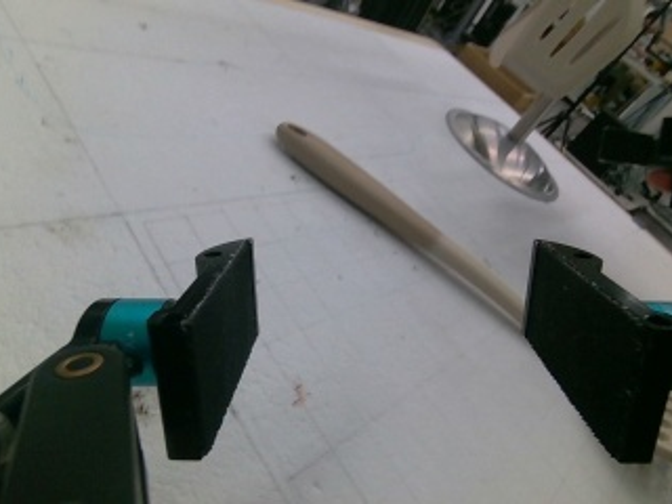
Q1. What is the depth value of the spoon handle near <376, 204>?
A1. Roughly 0.270 meters.

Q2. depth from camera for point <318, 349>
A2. Maybe 0.191 meters.

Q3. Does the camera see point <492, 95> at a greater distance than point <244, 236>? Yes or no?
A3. Yes.

